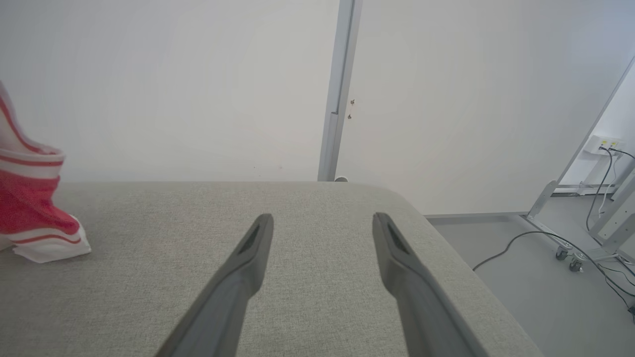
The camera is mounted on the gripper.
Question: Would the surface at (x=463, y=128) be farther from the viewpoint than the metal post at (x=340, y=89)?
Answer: Yes.

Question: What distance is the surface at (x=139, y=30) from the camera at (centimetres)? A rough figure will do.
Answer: 43 centimetres.

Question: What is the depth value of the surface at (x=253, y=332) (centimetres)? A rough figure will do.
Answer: 21 centimetres.

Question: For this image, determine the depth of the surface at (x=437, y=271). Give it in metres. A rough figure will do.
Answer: 0.31 metres.

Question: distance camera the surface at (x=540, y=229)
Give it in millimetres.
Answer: 1217 millimetres.

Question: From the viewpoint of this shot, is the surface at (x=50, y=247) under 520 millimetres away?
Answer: Yes.

